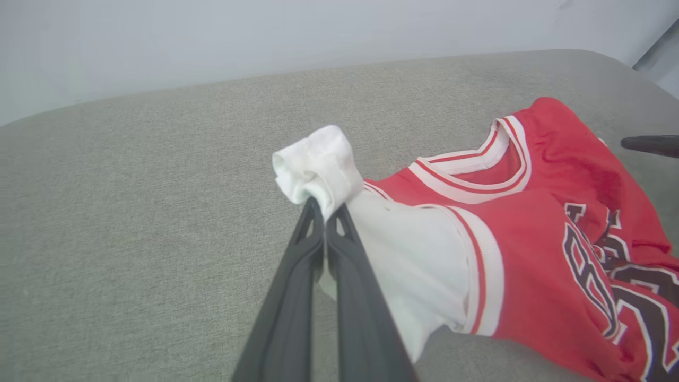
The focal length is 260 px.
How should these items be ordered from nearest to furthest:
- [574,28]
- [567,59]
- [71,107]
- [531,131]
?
[531,131] < [71,107] < [567,59] < [574,28]

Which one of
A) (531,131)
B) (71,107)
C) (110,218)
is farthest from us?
(71,107)

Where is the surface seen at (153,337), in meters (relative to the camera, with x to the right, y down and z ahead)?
(-0.129, 0.108, 0.176)

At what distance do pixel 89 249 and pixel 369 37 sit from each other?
559 millimetres

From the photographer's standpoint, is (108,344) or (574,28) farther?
(574,28)

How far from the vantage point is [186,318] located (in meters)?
0.18

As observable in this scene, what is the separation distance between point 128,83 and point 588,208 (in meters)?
0.71

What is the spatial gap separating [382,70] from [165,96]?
306 mm

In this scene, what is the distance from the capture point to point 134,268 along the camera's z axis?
0.20 meters

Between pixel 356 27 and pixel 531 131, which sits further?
pixel 356 27

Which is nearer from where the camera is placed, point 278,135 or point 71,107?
point 278,135

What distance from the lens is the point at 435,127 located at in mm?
302

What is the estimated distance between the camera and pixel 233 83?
0.36 m

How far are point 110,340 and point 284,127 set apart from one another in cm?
23.6

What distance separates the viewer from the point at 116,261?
0.669 feet

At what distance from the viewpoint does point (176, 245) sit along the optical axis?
21.3cm

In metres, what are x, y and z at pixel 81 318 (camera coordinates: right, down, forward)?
(-0.189, 0.100, 0.181)

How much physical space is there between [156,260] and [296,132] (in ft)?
0.58

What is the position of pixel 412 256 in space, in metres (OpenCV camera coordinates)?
(0.032, 0.032, 0.112)

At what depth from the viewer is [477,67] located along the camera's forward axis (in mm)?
403

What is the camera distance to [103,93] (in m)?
0.49

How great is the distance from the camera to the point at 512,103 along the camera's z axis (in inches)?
13.23

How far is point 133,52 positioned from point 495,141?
23.36 inches
